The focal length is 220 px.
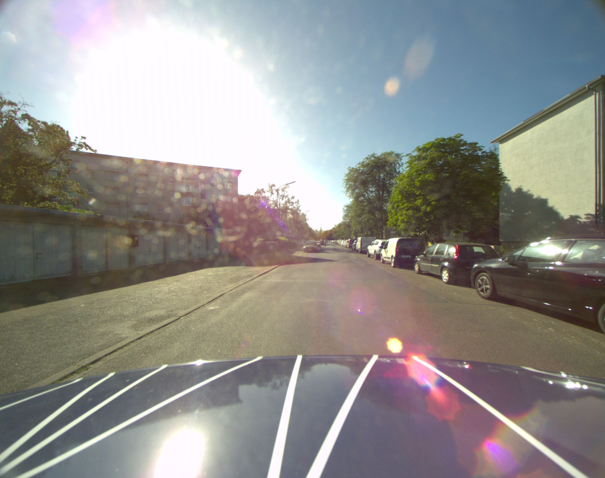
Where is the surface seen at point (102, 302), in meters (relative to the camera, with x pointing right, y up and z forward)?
(-5.64, -1.81, 6.24)

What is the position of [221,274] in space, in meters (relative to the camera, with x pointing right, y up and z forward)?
(-4.30, -1.87, 11.75)

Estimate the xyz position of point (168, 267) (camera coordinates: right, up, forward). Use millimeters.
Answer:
(-8501, -1839, 14097)

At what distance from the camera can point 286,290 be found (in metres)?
7.78

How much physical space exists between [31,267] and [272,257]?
51.0 ft

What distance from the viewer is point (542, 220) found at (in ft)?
65.4

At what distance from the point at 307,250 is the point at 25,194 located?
79.6 feet

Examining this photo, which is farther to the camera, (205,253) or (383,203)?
(383,203)

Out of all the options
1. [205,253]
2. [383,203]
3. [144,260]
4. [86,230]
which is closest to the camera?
[86,230]

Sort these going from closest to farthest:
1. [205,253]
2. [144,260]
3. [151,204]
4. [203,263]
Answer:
[144,260] < [203,263] < [205,253] < [151,204]

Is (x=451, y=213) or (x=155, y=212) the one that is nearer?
(x=451, y=213)

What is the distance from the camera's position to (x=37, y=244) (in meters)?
8.72

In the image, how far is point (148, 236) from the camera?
14.2m

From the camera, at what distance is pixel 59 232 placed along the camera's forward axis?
9455mm

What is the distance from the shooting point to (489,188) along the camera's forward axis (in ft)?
69.1

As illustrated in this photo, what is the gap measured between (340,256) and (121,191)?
39726mm

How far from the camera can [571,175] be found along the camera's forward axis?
17.6 m

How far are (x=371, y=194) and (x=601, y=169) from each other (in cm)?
4089

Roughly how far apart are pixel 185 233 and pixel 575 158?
30.6 meters

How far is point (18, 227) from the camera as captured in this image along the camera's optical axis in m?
8.20

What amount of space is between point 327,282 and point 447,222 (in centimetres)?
1507

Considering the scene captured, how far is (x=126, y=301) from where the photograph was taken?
6395mm

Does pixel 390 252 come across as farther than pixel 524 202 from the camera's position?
No
